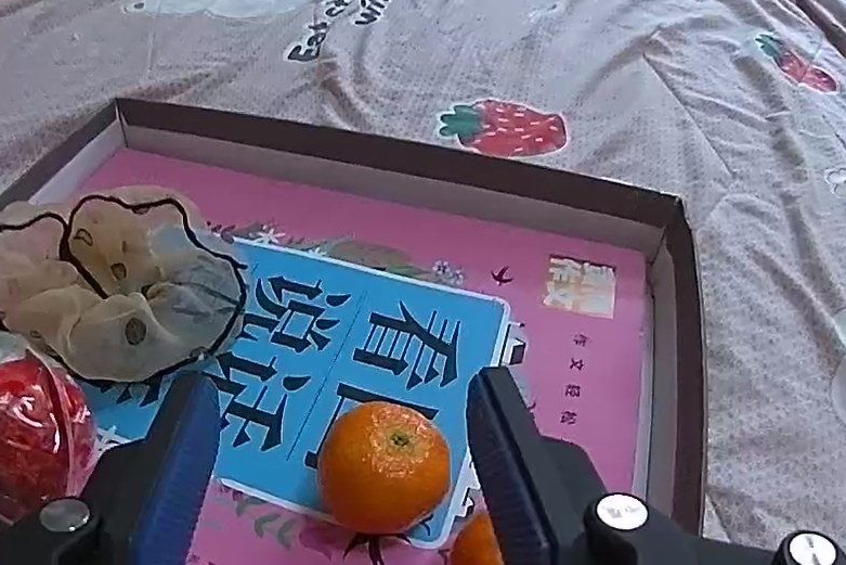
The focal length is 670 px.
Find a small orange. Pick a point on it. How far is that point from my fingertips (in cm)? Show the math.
Where the fingertips would meet: pixel (353, 398), depth ≈ 12.9 cm
Small orange: pixel (381, 457), depth ≈ 18.4 cm
Ahead = object depth − fingertip depth = 18.4 − 12.9 = 5.5 cm
Right of the fingertips ≈ 0.9 cm
Down from the fingertips ≈ 3.3 cm
Distance = √(ahead² + right² + down²) = √(5.5² + 0.9² + 3.3²) = 6.5 cm
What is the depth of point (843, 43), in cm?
44.7
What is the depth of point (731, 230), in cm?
30.1
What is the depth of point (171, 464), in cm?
9.0
